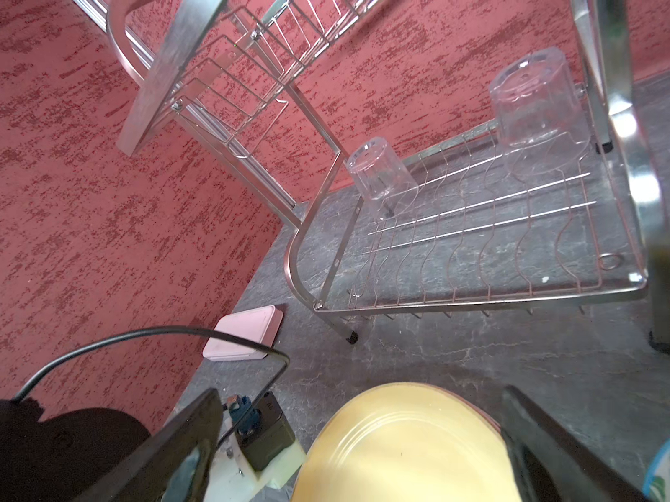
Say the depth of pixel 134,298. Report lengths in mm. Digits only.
656

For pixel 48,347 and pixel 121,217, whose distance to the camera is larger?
pixel 121,217

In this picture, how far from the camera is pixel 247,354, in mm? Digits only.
522

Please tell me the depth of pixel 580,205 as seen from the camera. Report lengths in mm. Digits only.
294

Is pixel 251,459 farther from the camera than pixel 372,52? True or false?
false

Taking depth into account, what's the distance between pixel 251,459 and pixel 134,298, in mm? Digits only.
599

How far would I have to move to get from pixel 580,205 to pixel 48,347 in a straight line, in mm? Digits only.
867

